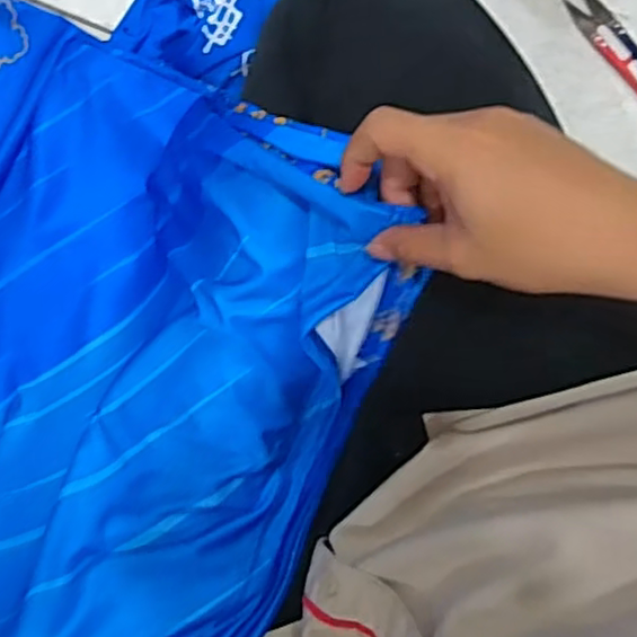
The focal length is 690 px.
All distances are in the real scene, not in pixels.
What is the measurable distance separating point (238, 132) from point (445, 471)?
246 millimetres

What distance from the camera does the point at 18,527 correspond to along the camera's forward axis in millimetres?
512

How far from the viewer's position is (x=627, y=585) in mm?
339

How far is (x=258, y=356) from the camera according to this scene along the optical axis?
1.584 ft

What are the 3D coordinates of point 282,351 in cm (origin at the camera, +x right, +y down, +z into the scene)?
(-3.1, 2.1, 48.2)

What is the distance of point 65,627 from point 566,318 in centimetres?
41.3

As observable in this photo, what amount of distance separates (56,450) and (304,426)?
0.683 ft

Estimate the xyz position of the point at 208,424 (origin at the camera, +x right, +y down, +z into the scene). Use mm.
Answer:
(-85, 75, 503)

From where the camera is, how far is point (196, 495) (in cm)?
50.4

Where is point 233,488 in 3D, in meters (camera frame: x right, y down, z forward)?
(-0.067, 0.118, 0.504)

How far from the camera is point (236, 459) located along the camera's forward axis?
50.2 centimetres

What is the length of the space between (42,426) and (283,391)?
232 millimetres

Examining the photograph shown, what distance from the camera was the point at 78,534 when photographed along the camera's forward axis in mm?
503

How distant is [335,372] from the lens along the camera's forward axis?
1.630 feet

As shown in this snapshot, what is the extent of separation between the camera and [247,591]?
509mm

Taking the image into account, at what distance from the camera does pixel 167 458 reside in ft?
1.676
